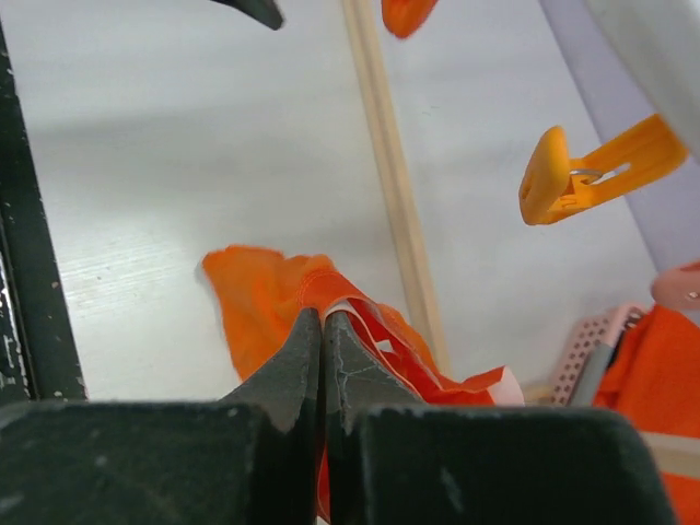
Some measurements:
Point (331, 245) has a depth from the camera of 52.1 centimetres.
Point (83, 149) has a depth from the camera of 46.8 centimetres.
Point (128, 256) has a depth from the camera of 45.6 centimetres.
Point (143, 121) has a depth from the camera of 49.2 centimetres.
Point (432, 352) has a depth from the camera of 49.9 centimetres.
